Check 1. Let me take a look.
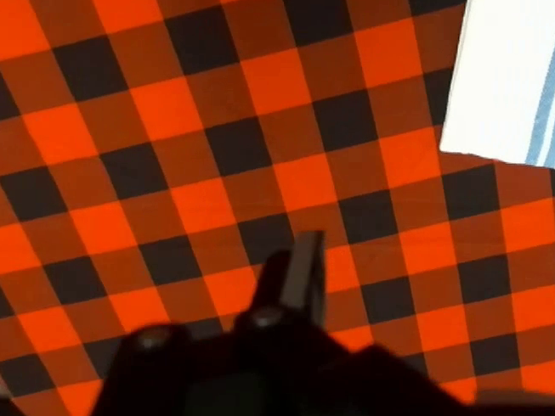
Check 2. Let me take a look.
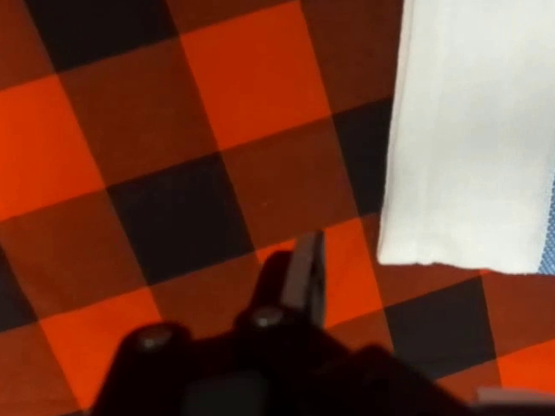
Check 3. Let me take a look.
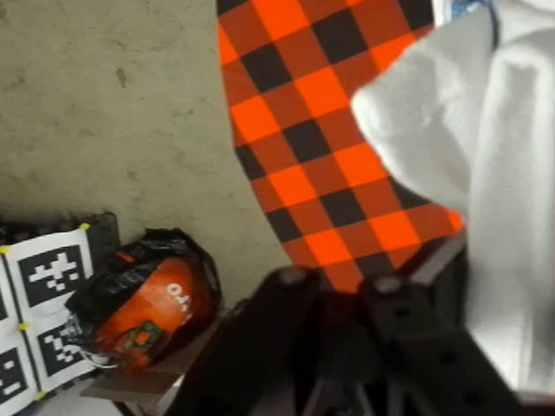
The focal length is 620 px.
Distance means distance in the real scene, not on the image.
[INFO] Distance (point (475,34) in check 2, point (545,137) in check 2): 5 centimetres
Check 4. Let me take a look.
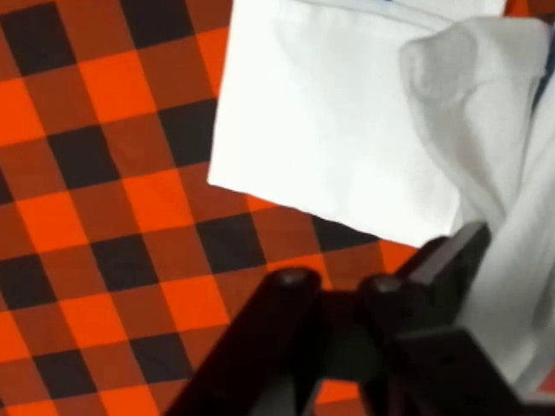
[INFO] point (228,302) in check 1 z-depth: 54 centimetres
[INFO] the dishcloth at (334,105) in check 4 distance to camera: 40 centimetres
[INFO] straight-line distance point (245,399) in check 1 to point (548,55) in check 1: 37 centimetres
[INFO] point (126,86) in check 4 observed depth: 42 centimetres
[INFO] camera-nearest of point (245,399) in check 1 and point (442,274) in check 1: Point (245,399) in check 1
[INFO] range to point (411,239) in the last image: 42 centimetres
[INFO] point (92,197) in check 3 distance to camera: 200 centimetres
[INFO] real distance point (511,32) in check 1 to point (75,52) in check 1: 30 centimetres
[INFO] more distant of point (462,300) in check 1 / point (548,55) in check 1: Point (462,300) in check 1
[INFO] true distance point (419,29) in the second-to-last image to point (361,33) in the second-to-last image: 5 centimetres
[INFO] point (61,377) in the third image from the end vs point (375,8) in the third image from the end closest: Point (375,8) in the third image from the end
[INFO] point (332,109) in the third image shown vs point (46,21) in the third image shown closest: Point (332,109) in the third image shown
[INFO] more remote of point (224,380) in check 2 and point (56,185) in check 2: Point (56,185) in check 2
